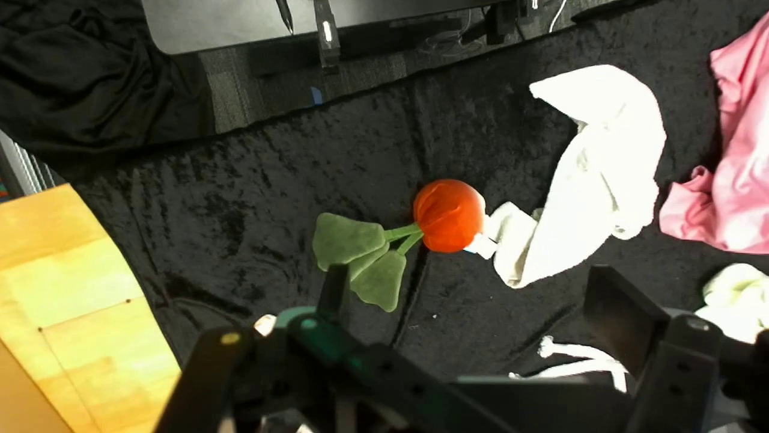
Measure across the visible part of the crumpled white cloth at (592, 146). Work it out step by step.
Physical size ≈ 24.9 cm
Opposite edges: (551, 274), (618, 69)
Size in pixels = √((618 - 551)² + (274 - 69)²) = 216 px
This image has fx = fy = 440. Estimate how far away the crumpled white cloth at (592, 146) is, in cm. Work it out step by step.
Depth = focal length · physical size / size in pixels = 440 · 24.9 / 216 = 50.7 cm
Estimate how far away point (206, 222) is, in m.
0.507
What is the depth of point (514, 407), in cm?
8.8
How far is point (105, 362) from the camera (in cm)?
53.1
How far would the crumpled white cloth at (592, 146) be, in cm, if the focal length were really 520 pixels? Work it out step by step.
Depth = focal length · physical size / size in pixels = 520 · 24.9 / 216 = 59.9 cm
